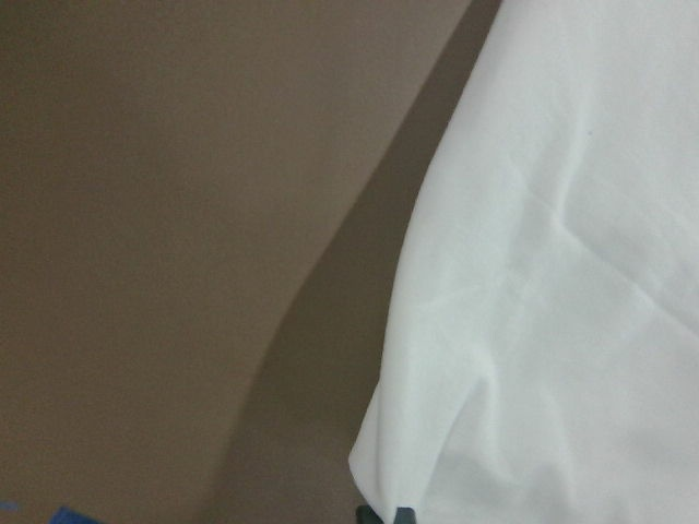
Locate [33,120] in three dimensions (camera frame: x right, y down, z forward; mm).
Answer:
(-94, -43, 151)

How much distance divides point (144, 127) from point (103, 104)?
13 millimetres

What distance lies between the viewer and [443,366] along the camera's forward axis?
0.19 metres

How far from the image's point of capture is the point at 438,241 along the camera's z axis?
192 millimetres

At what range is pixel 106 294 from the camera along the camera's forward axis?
0.16 meters

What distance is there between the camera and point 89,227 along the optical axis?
0.16 m

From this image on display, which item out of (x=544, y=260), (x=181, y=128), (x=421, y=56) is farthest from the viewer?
(x=544, y=260)

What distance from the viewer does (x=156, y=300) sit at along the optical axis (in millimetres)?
166

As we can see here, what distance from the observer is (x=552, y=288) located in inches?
8.25

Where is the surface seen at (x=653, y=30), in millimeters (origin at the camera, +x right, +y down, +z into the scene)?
(132, -102, 219)

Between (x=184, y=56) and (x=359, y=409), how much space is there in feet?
0.45

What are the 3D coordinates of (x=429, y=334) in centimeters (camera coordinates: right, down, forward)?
(2.9, 2.6, 18.7)

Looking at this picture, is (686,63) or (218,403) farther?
(686,63)

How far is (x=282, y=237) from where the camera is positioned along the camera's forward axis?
177mm

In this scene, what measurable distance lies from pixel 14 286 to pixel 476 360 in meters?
0.16

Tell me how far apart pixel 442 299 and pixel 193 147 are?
0.10 meters

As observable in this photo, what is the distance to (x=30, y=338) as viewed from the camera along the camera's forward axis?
0.16 meters

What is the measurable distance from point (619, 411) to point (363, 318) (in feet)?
0.42

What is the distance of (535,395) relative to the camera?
207 millimetres

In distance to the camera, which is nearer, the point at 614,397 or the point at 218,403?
the point at 218,403

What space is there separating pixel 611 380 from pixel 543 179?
0.09 meters

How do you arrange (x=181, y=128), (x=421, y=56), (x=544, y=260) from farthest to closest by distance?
(x=544, y=260), (x=421, y=56), (x=181, y=128)

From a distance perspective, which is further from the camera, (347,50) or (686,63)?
(686,63)
